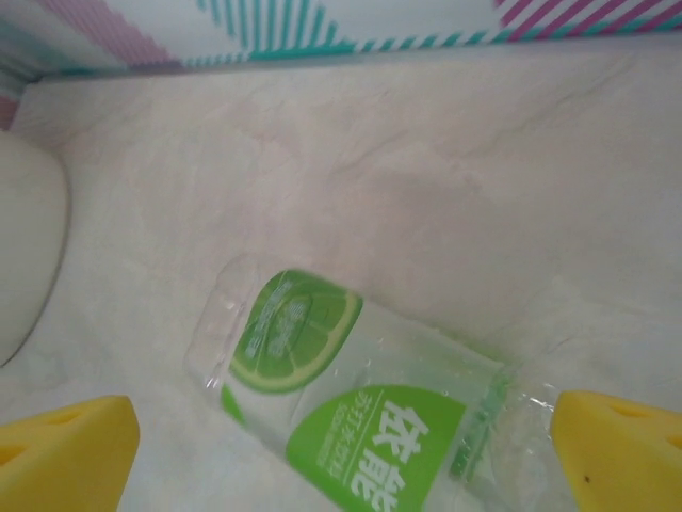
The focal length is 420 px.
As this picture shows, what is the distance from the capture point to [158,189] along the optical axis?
291 mm

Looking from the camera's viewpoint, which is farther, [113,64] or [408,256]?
[113,64]

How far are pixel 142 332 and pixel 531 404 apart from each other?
0.224m

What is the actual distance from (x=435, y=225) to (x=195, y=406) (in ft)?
0.513

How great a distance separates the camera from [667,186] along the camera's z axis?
13.2 cm

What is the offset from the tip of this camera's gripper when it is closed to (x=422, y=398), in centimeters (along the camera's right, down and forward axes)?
(2.1, 0.1, 1.6)

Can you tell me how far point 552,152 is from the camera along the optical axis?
0.154 metres

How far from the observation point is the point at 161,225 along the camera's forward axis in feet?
0.913

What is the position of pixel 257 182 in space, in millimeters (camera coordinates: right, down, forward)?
(-44, -42, 237)

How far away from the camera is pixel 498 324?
0.491 feet

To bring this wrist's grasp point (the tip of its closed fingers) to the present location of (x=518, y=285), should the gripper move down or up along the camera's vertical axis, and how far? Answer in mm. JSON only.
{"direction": "up", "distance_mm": 25}

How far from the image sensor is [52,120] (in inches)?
17.01

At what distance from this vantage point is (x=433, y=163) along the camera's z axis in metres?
0.179

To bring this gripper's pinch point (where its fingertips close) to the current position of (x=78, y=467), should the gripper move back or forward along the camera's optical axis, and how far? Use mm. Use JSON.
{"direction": "back", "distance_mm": 19}

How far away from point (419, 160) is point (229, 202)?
0.118 m

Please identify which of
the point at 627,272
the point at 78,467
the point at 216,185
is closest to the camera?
the point at 78,467

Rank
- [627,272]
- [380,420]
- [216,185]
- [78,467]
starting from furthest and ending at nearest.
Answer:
[216,185] → [627,272] → [380,420] → [78,467]

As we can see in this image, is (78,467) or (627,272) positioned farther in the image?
(627,272)

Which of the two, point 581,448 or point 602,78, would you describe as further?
point 602,78

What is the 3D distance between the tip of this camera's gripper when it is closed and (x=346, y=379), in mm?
24

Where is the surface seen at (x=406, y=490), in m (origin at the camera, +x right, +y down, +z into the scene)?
(0.017, 0.057, 0.102)

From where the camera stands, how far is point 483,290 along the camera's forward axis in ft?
0.510

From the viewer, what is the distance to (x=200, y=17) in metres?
0.264

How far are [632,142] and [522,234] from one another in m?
0.046

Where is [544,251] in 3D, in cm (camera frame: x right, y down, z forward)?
(7.3, -0.2, 14.7)

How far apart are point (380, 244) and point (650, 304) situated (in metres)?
0.098

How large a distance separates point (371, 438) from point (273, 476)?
0.099 m
